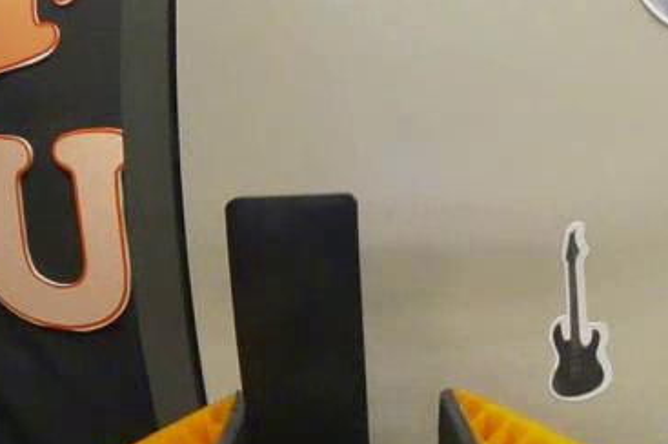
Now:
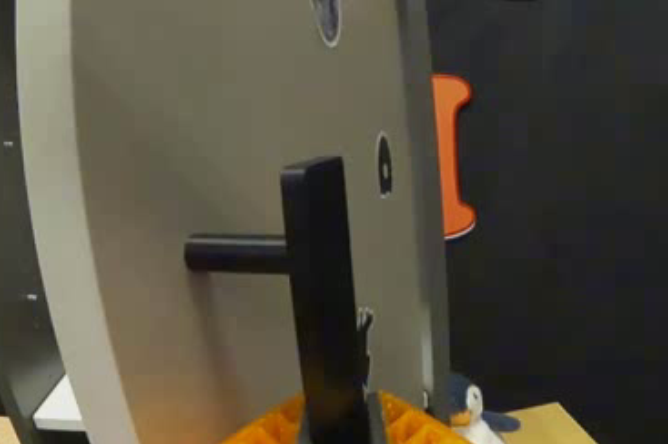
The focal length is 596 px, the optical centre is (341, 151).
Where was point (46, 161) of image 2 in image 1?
moved
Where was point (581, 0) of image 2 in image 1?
out of view
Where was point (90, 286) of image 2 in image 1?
moved
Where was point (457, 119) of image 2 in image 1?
out of view
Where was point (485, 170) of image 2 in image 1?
out of view
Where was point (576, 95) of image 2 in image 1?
out of view
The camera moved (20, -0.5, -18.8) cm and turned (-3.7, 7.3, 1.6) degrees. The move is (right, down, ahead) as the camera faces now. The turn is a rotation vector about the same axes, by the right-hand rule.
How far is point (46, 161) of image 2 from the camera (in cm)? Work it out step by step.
In image 1: it moved, so can't triangulate
Depth ≈ 10.2 cm
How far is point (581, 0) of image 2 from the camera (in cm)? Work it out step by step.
In image 1: out of view, so can't triangulate
Depth ≈ 95.5 cm
